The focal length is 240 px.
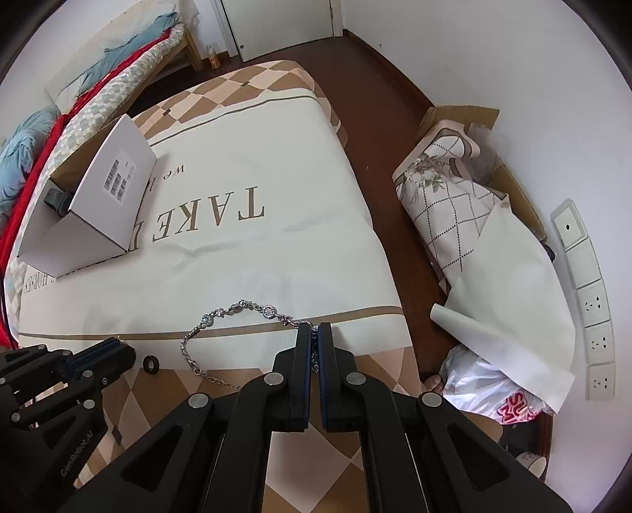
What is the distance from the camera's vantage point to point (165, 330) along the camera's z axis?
0.138 meters

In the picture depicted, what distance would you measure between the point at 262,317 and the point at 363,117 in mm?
974

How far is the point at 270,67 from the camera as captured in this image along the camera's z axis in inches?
10.13

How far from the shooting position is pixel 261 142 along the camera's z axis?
18.8 cm

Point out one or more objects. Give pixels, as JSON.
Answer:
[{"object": "silver bracelet", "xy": [221, 312]}]

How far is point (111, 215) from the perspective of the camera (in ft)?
0.467

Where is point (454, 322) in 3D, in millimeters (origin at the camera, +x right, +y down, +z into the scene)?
(256, 100, 385)

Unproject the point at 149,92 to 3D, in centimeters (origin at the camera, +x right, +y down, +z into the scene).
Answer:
(-146.8, -156.1, 135.3)

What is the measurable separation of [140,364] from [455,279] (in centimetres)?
47.3

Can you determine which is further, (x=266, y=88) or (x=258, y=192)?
(x=266, y=88)

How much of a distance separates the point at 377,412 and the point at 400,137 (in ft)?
3.111

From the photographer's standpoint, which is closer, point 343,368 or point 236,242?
point 343,368

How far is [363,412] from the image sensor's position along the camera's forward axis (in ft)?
0.218

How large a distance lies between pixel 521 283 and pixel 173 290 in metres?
0.529

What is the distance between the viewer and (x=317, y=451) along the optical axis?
0.104 metres

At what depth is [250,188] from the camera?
0.170 metres

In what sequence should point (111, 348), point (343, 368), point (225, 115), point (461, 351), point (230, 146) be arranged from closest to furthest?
point (343, 368), point (111, 348), point (230, 146), point (225, 115), point (461, 351)

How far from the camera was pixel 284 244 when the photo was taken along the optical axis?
0.150 m
